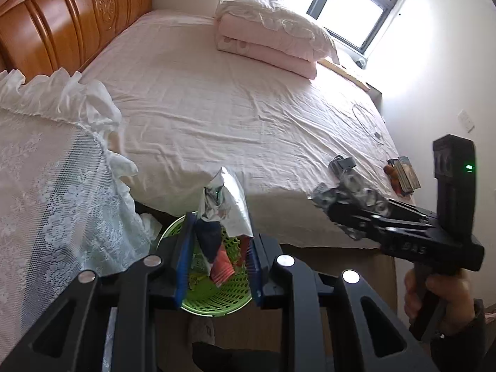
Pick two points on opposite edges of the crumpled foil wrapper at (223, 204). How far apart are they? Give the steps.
Real size ~ 2.6 cm
Edge pixels: (197, 210), (244, 200)
Apparent size = sqrt((244 - 197)**2 + (210 - 200)**2) = 48 px
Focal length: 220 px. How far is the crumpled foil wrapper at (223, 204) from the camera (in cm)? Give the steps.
Distance from the camera = focal length * real size / apparent size = 220 * 2.6 / 48 = 11.9 cm
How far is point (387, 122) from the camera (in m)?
1.613
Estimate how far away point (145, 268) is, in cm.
6.9
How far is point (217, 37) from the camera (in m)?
1.078
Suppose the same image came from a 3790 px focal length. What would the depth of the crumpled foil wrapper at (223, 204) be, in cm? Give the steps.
Distance from the camera = focal length * real size / apparent size = 3790 * 2.6 / 48 = 205.3 cm
